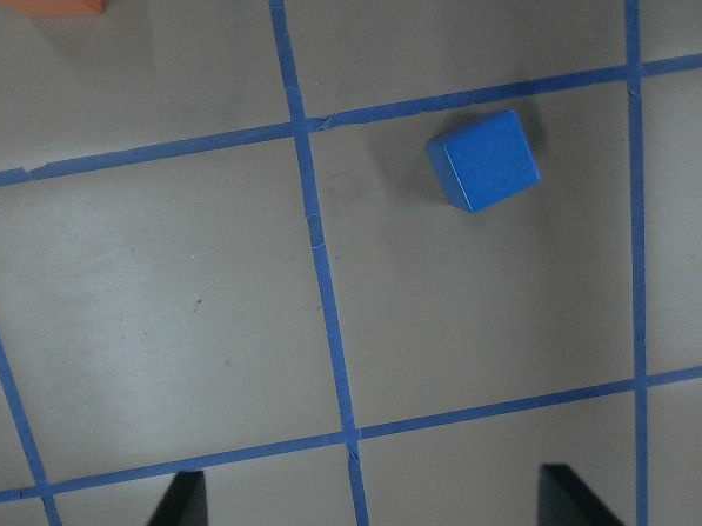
The gripper is lined up with the blue block seen at 483,164 once it moves 84 mm right and 110 mm up.
The forward offset of the blue block seen at 483,164 from the gripper's fingertips along the tool axis is 193 mm.
